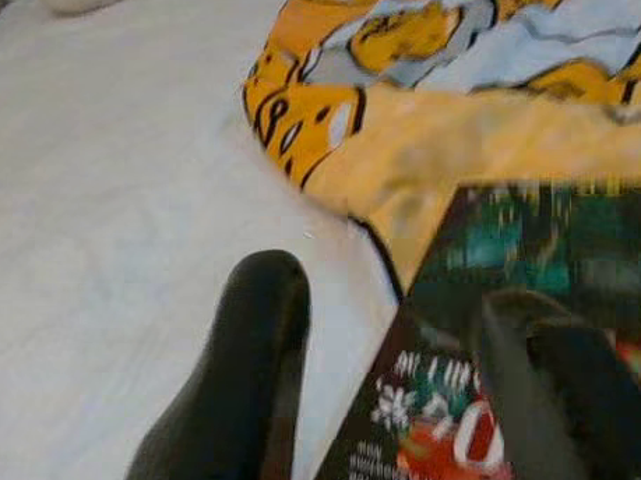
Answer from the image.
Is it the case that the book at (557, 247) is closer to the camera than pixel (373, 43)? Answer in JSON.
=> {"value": true}
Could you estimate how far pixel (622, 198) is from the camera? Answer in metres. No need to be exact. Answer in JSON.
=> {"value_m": 0.25}
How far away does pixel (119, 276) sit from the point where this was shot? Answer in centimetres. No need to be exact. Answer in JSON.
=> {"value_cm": 38}
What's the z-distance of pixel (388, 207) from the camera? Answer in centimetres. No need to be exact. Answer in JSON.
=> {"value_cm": 30}
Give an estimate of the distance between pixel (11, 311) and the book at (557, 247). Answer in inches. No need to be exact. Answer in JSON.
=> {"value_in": 14}
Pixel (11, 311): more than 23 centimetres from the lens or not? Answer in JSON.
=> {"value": true}
